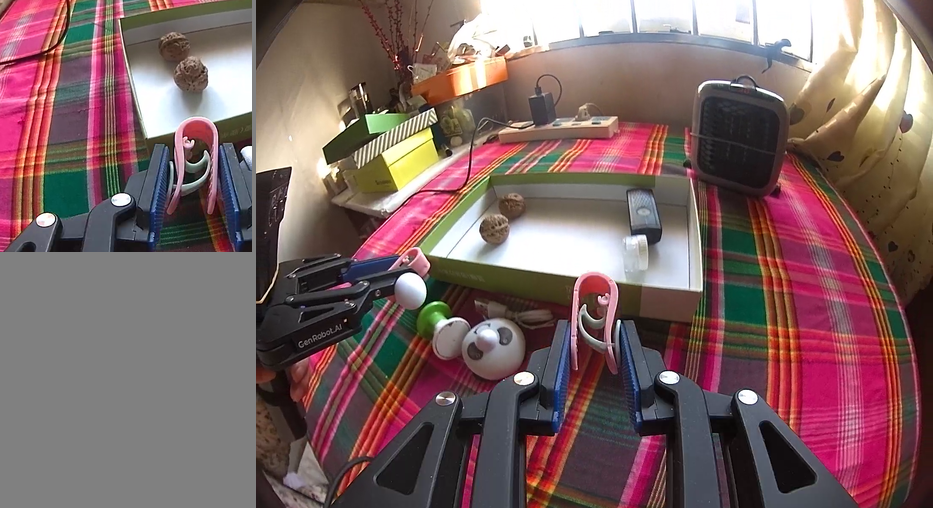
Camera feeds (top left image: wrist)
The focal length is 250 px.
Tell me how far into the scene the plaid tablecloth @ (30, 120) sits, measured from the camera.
I'd estimate 226 mm.
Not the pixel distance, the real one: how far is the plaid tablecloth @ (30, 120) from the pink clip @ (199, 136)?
About 164 mm apart.
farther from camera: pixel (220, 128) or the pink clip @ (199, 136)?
pixel (220, 128)
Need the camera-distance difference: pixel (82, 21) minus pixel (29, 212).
by 135 mm
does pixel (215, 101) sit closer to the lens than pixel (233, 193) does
no
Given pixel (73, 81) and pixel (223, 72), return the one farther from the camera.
Looks like pixel (73, 81).
